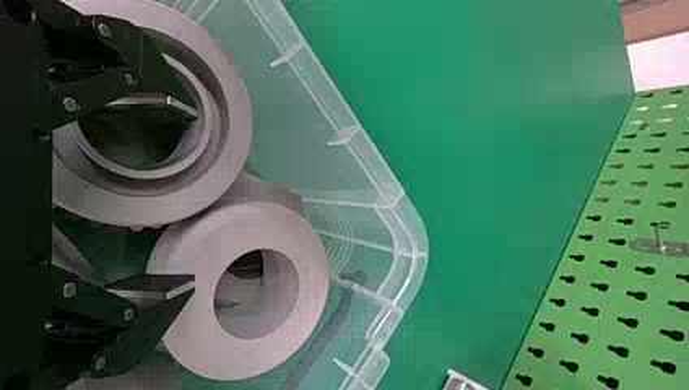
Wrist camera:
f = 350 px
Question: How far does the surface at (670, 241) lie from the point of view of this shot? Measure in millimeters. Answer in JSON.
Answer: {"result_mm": 578}

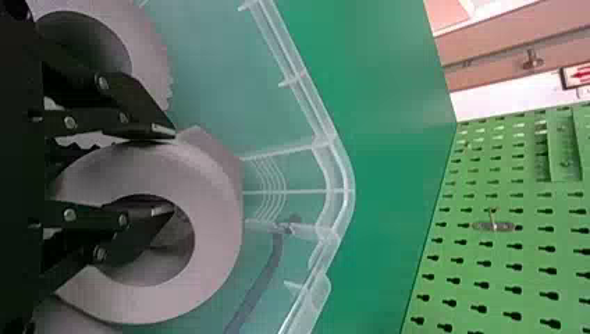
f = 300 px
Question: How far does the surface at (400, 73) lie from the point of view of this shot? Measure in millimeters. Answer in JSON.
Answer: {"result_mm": 673}

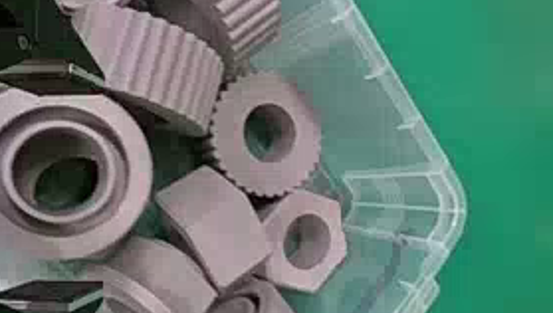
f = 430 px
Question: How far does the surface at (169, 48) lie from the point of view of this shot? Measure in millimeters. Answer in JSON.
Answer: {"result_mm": 266}

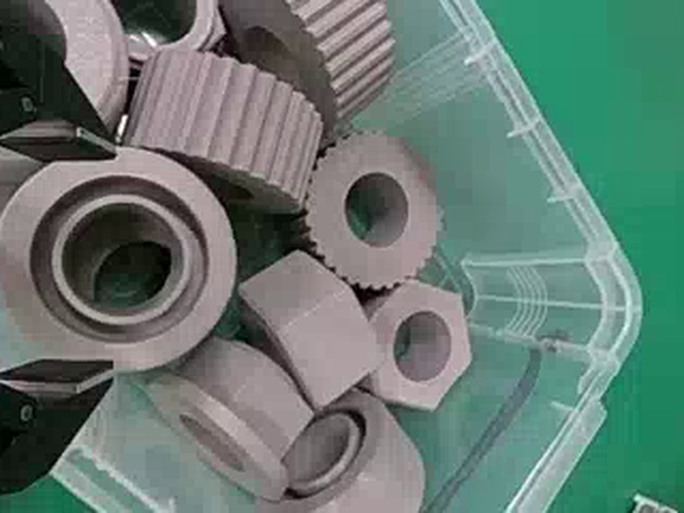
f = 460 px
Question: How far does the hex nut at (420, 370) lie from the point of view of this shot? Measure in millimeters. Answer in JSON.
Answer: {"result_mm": 346}

